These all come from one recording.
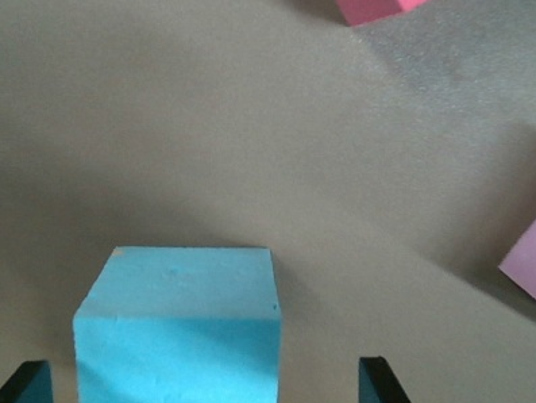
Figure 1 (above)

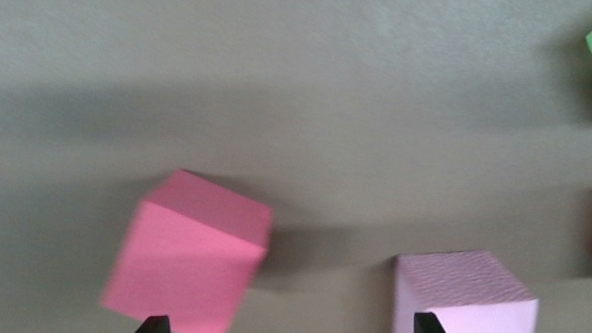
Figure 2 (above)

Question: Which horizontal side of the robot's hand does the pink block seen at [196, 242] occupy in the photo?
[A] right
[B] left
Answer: [B] left

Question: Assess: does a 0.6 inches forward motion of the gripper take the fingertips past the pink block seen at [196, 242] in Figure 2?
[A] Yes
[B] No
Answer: [B] No

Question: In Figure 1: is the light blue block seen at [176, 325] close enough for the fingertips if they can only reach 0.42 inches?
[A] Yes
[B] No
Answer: [B] No

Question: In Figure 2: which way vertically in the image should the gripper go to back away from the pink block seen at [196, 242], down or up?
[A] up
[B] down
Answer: [B] down

